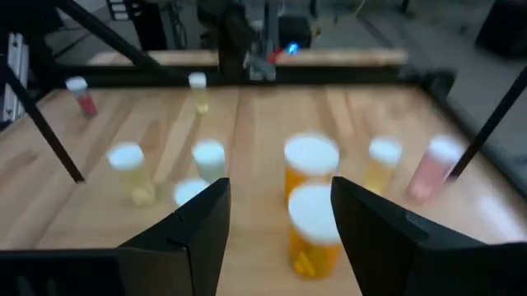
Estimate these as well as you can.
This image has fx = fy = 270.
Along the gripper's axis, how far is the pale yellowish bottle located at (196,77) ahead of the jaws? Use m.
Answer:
0.344 meters
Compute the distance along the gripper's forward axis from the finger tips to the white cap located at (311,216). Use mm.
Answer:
47 millimeters
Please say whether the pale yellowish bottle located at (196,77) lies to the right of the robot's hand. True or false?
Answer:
false
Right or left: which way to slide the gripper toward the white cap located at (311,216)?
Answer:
right
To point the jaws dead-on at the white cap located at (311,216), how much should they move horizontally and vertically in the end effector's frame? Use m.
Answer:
0.021 meters right / 0.046 meters down
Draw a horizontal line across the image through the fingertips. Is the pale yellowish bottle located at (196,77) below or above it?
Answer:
above
